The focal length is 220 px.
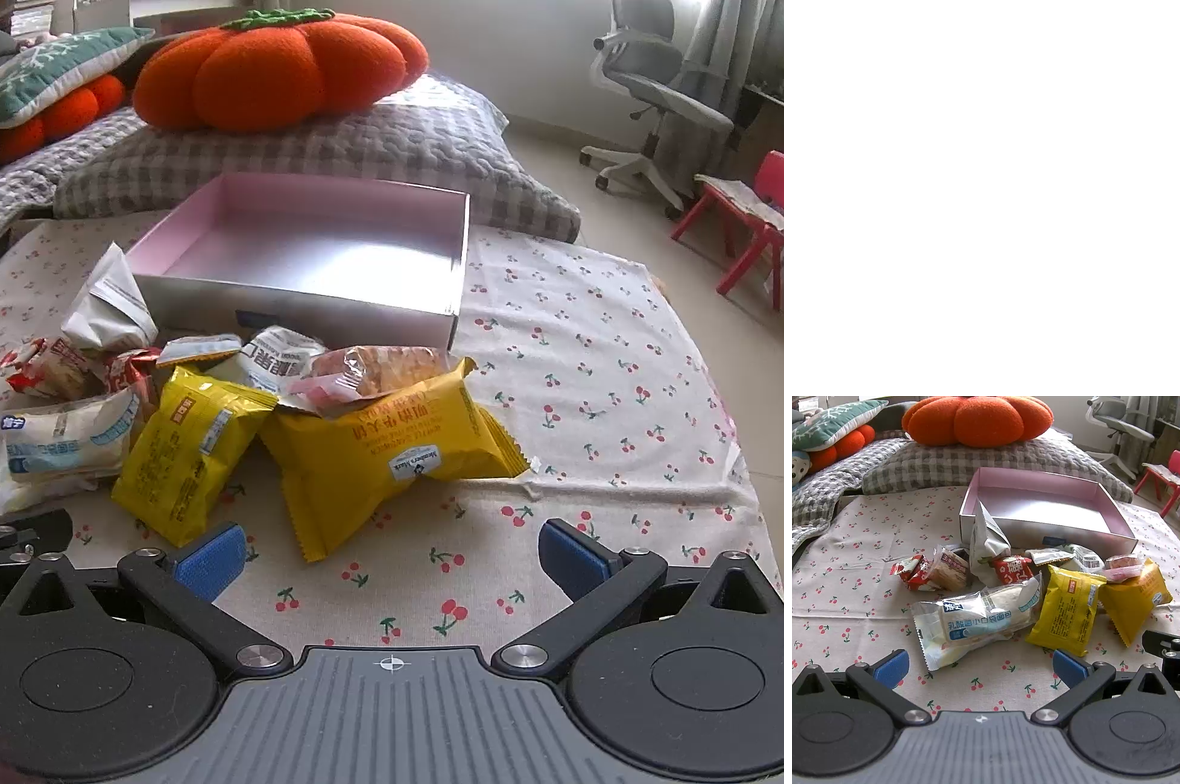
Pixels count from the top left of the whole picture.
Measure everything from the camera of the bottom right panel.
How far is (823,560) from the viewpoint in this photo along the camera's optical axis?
0.295m

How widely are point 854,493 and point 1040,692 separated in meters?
0.536

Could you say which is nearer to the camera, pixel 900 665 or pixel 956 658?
pixel 900 665

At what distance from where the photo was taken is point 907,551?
0.300 metres

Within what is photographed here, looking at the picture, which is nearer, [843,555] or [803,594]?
[803,594]

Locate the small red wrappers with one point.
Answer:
(914, 575)

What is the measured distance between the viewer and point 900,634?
218 mm

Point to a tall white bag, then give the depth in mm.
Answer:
(987, 545), 200 mm

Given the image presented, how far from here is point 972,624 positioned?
7.36 inches

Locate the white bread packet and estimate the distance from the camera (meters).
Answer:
(979, 617), 0.189 meters

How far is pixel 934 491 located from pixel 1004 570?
0.287 metres

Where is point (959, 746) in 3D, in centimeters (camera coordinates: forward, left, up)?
(4.6, 0.7, -4.0)

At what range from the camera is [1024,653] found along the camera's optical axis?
20.4 cm

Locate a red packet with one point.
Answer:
(1012, 571)

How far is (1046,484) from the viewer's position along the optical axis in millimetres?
399

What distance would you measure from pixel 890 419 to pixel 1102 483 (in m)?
0.769

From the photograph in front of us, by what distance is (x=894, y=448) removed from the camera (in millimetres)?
574

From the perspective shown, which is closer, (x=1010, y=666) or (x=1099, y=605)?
(x=1010, y=666)

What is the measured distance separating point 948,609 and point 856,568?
0.192 m

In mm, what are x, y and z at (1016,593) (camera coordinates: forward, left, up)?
(199, -28, -2)

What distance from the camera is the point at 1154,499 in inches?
49.10

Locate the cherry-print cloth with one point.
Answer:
(833, 581)
